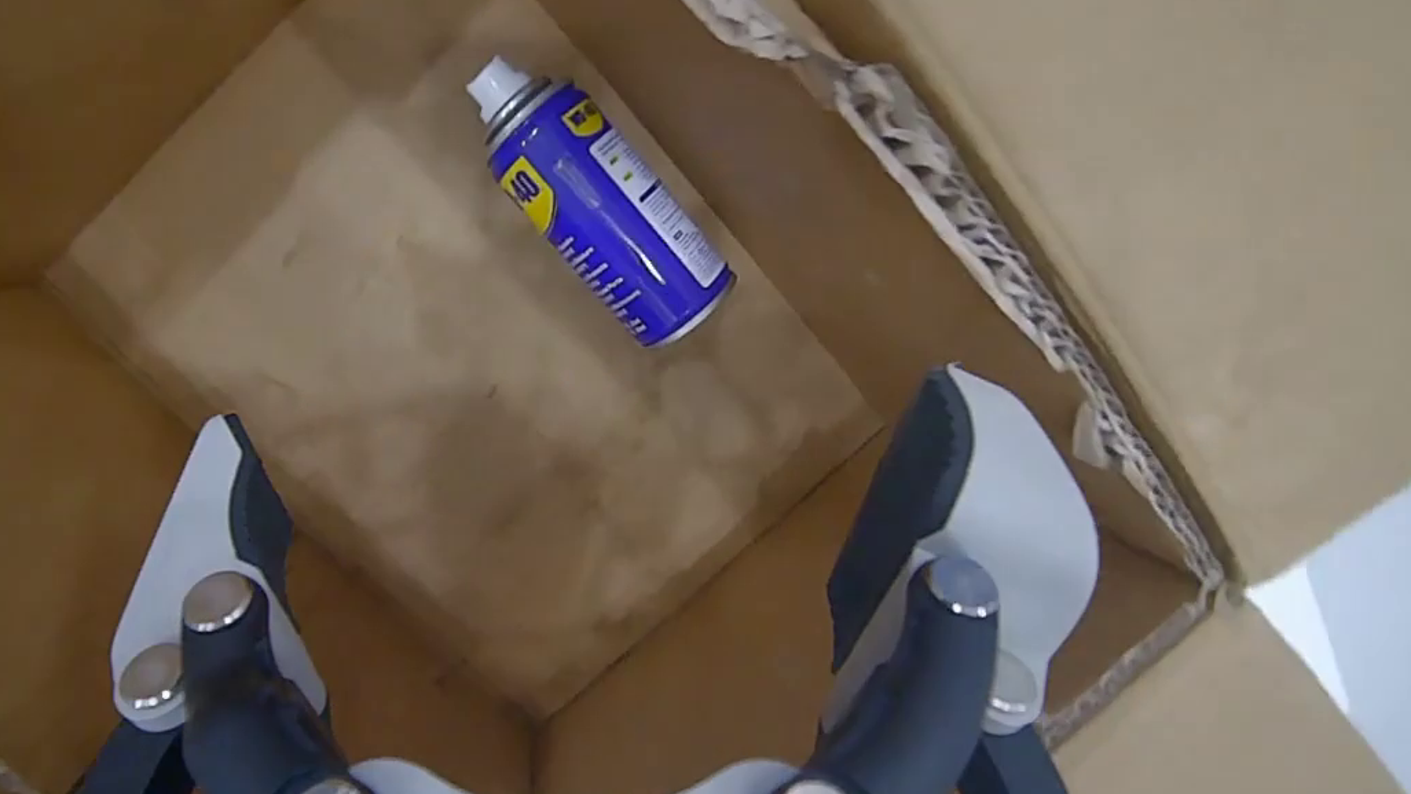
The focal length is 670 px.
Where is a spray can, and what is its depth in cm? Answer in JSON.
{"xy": [598, 220], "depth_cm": 23.0}
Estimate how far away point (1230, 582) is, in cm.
14.7
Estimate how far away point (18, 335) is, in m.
0.23
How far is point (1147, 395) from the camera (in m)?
0.13
